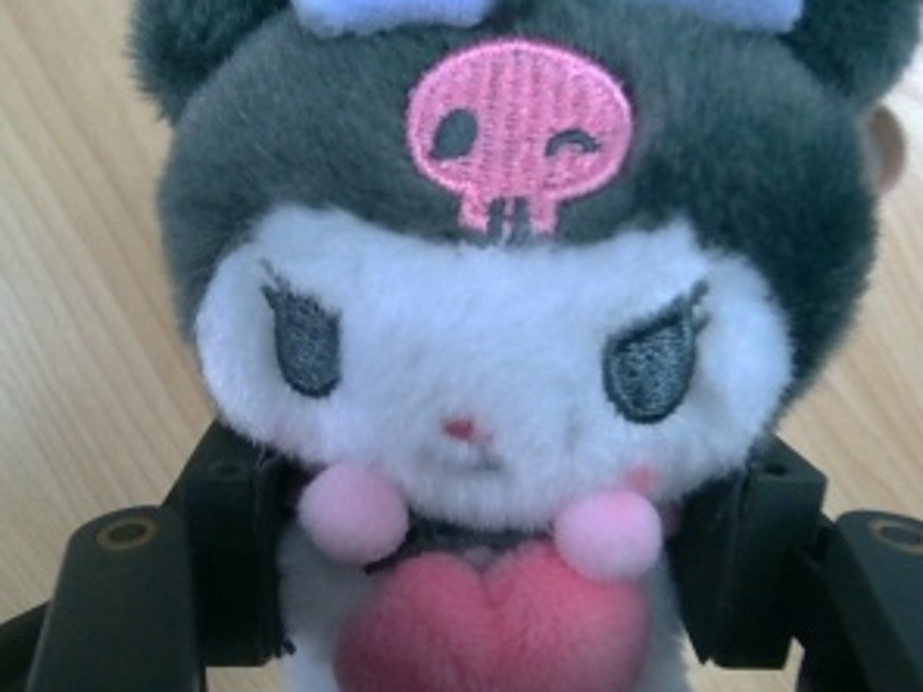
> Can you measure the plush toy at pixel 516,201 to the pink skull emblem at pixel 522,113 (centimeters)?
0.8 centimeters
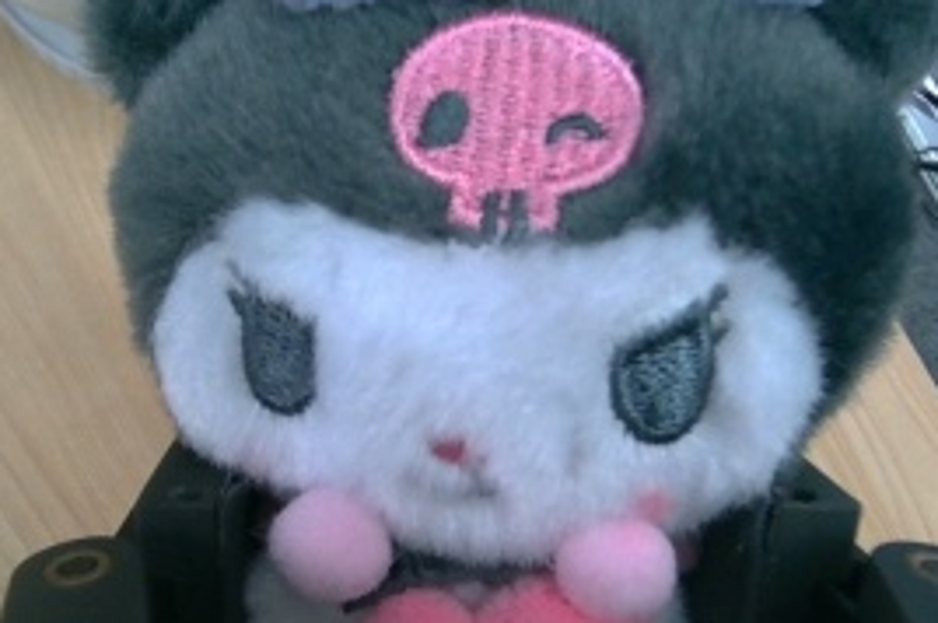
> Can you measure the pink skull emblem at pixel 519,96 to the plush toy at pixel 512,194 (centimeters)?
0.8 centimeters
